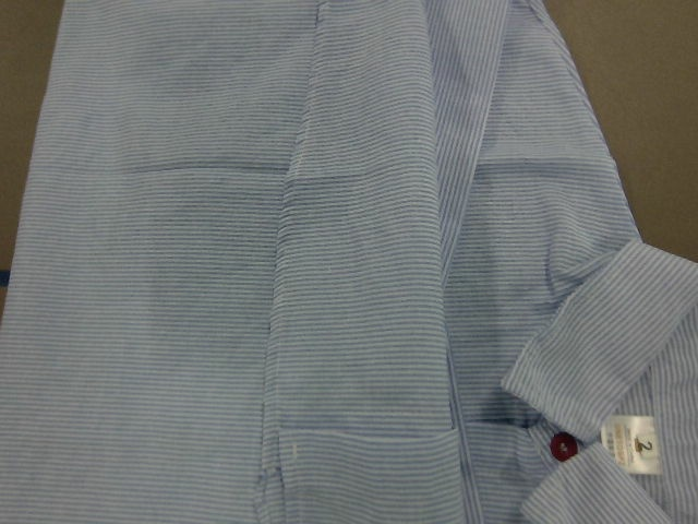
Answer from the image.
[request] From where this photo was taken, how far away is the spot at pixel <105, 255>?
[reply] Approximately 29.3 centimeters.
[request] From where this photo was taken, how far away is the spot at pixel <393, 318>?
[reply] Approximately 24.6 centimeters.
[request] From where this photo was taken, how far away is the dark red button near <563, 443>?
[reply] Approximately 23.7 centimeters.
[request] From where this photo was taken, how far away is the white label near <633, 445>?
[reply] Approximately 23.5 centimeters.
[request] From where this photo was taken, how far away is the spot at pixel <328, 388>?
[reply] Approximately 24.9 centimeters.
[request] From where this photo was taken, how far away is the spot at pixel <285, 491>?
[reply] Approximately 24.6 centimeters.
